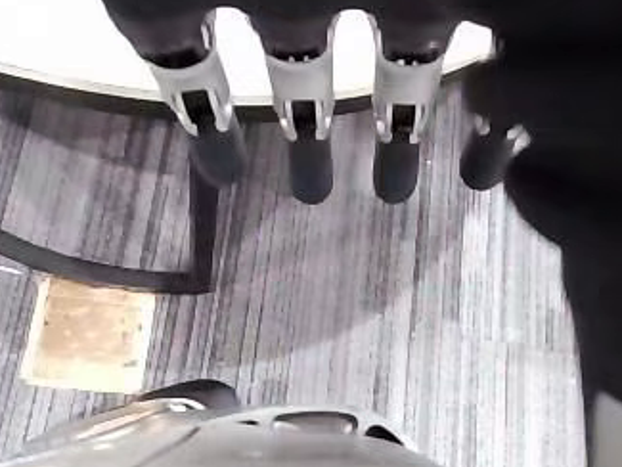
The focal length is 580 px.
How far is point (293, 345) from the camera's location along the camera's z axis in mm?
593

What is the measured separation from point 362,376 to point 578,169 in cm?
54.5

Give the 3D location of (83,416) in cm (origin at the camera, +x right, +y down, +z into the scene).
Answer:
(-21.0, 17.0, 53.8)

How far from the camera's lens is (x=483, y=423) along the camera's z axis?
596mm

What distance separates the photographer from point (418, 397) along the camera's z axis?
0.594 metres

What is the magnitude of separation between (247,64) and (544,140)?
246 millimetres

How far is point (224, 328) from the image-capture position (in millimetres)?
587

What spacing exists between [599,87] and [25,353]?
583 mm

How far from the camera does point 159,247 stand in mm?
608

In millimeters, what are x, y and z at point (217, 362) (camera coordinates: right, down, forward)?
(-93, 129, 575)

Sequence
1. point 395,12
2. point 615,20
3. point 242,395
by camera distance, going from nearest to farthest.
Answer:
point 615,20, point 395,12, point 242,395

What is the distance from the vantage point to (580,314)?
0.262 feet

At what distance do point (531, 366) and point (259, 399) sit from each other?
1.033 ft

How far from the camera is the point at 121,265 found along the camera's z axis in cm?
59.7

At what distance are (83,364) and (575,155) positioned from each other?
0.559 meters

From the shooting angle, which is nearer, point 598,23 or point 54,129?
point 598,23

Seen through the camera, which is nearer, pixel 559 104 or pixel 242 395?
pixel 559 104

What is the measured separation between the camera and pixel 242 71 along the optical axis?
0.990 feet

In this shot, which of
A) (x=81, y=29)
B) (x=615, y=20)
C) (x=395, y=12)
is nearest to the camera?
(x=615, y=20)

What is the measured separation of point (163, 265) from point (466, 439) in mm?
366

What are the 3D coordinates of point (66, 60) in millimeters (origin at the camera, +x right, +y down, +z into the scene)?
(-106, -73, 283)

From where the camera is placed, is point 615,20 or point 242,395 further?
point 242,395

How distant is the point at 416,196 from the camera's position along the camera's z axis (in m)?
0.685
